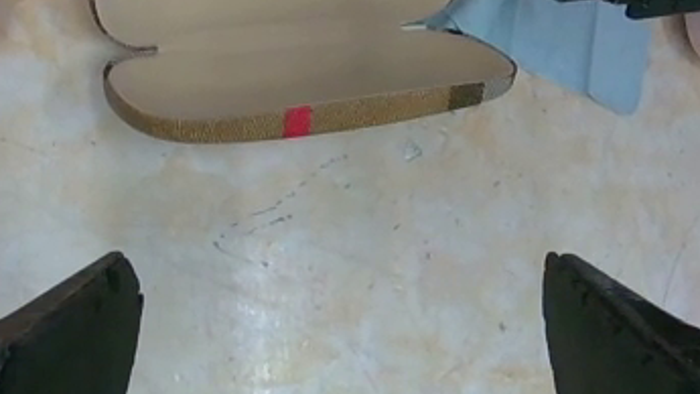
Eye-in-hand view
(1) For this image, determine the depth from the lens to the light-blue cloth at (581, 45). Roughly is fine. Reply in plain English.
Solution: About 40cm.
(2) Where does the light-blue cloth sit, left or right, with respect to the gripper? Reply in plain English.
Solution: It's right for the light-blue cloth.
